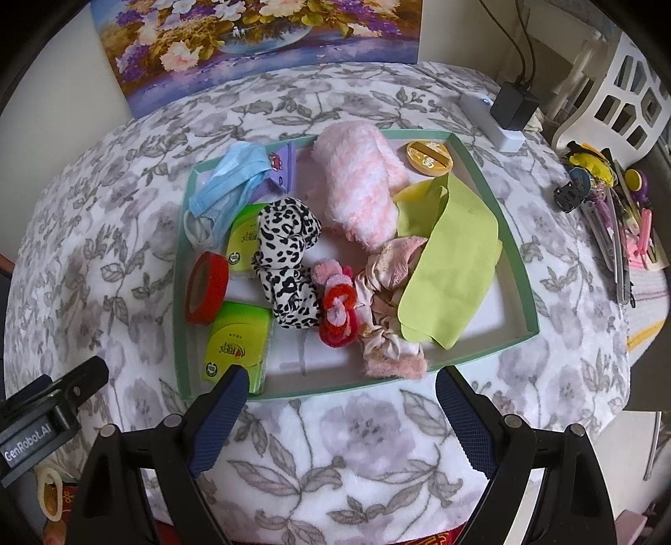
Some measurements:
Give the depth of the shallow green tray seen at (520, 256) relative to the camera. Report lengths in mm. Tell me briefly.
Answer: The distance from the camera to the shallow green tray seen at (520, 256) is 187 millimeters.
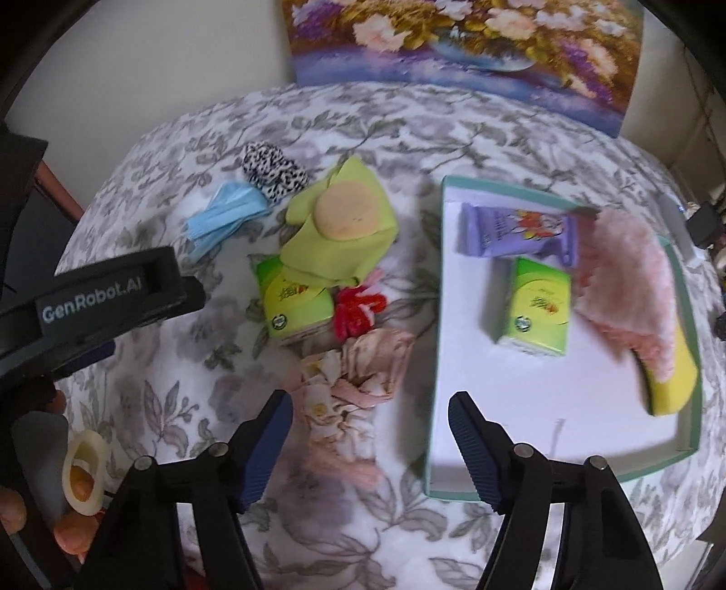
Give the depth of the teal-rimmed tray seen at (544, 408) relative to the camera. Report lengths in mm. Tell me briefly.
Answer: The distance from the camera to the teal-rimmed tray seen at (544, 408) is 162 millimeters.
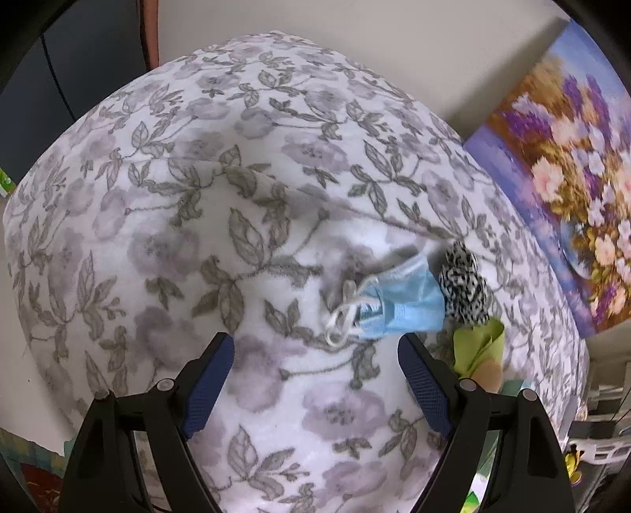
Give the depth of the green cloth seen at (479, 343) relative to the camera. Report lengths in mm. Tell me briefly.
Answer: The distance from the camera to the green cloth seen at (479, 343) is 209 millimeters.
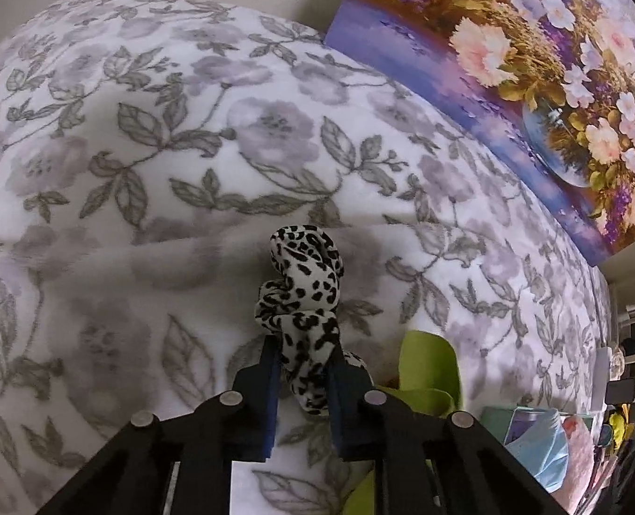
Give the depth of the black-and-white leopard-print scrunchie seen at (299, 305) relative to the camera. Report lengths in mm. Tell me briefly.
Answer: The distance from the camera to the black-and-white leopard-print scrunchie seen at (299, 305) is 120 millimeters.
